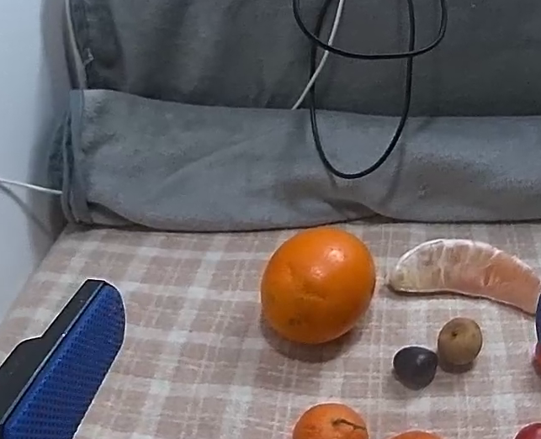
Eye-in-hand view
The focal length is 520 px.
the surface at x=422, y=273 distance from the surface at x=235, y=395 (inches): 5.7
point-to-point distance the surface at x=136, y=300–the surface at x=77, y=92 (inches): 6.8
the surface at x=278, y=409 camera distance (inches): 10.8
